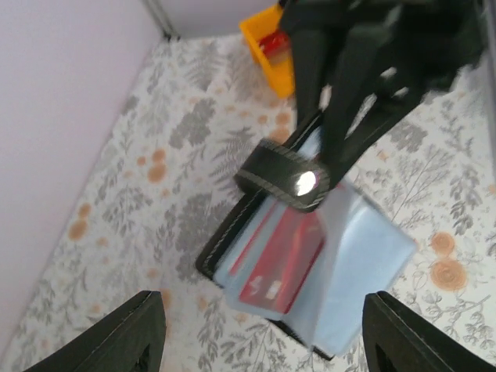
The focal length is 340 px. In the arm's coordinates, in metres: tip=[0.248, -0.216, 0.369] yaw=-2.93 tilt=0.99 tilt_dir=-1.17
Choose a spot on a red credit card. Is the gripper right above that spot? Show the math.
Red credit card: at (271, 289)
Where the gripper would land: (331, 352)
Offset right in the image ≈ -0.022 m
Offset up in the image ≈ 0.027 m
Image right, in the arm's axes = (cos(yaw), sin(yaw)) = (cos(-2.93), sin(-2.93)) = (-0.978, -0.210)
Image up, in the arm's axes = (-sin(yaw), cos(yaw)) = (0.210, -0.978)
Move = offset right · image right + offset up · image up = -0.022 · (-0.978, -0.210) + 0.027 · (0.210, -0.978) = (0.027, -0.022) m
Goal = tip + move = (0.248, -0.216) + (0.027, -0.022) = (0.275, -0.238) m
Distance to move = √(0.027² + (-0.022)²) = 0.035 m
Lined up (within 0.02 m)? 0.035 ≥ 0.02, so no
